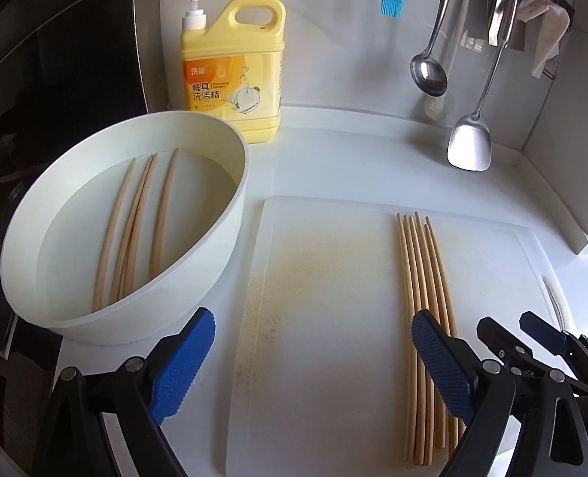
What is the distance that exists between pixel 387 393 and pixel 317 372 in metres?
0.054

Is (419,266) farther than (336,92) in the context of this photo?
No

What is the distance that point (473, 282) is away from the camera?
218mm

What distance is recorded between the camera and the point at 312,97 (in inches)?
15.46

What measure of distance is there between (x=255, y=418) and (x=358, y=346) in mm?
91

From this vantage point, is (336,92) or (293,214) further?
(336,92)

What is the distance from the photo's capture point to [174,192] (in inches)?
10.42

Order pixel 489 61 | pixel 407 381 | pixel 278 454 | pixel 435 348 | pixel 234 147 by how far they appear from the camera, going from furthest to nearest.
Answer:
1. pixel 489 61
2. pixel 234 147
3. pixel 407 381
4. pixel 278 454
5. pixel 435 348

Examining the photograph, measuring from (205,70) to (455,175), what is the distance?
15.91 inches

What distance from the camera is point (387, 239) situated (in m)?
0.250

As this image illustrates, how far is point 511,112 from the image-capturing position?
0.354 meters

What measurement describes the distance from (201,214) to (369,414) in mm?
225

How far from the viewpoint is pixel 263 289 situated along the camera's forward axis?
210mm

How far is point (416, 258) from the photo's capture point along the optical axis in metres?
0.231

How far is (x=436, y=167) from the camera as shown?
37.2 cm

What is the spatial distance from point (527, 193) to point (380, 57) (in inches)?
15.20

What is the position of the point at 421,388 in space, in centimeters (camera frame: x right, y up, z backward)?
(9.1, -11.1, -15.3)

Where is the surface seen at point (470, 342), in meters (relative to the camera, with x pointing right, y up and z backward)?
(0.151, -0.091, -0.177)

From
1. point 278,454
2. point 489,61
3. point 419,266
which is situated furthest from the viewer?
point 489,61

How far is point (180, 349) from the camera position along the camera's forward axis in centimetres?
8.0

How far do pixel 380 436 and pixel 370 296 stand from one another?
114 mm

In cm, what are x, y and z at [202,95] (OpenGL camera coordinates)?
(-12.5, 19.1, -30.1)

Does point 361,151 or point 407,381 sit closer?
point 407,381
